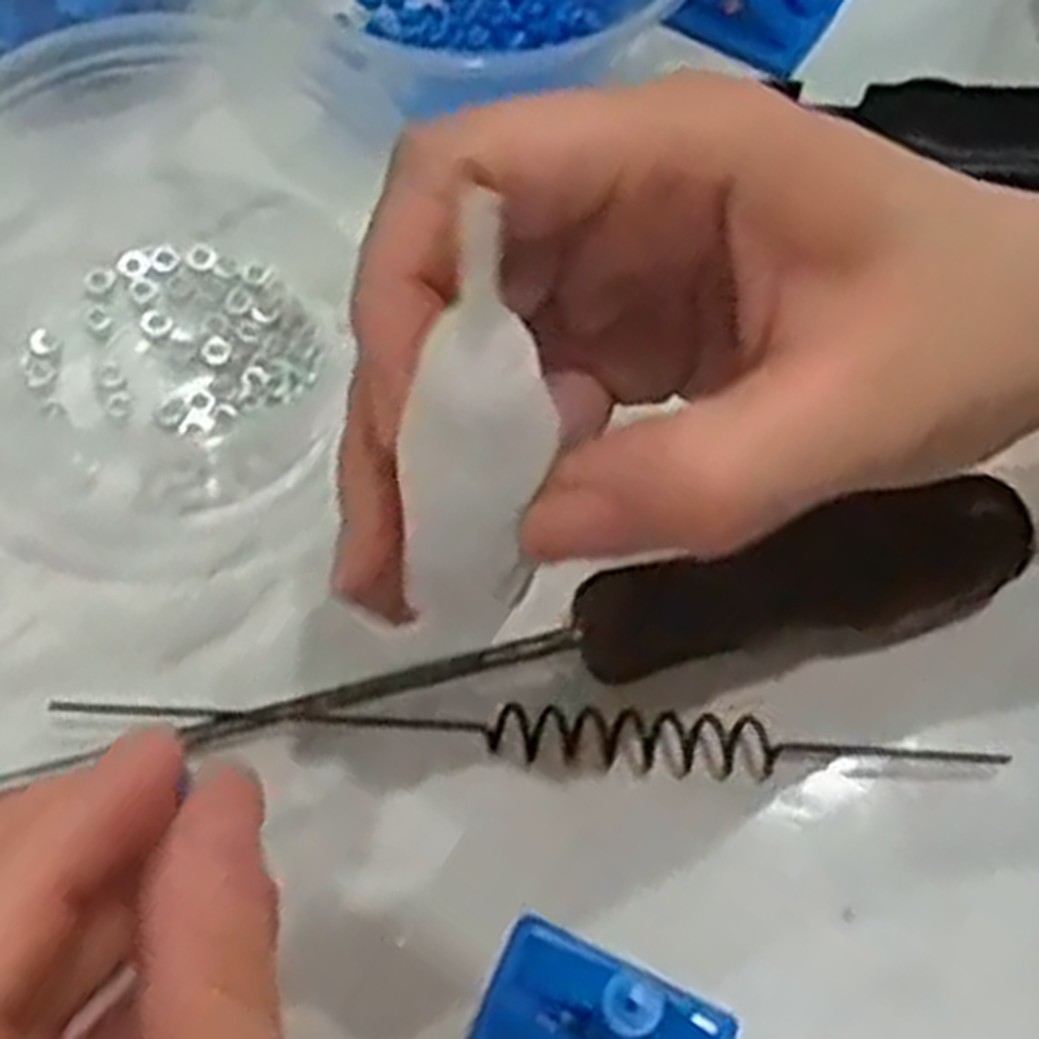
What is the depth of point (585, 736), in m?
0.315
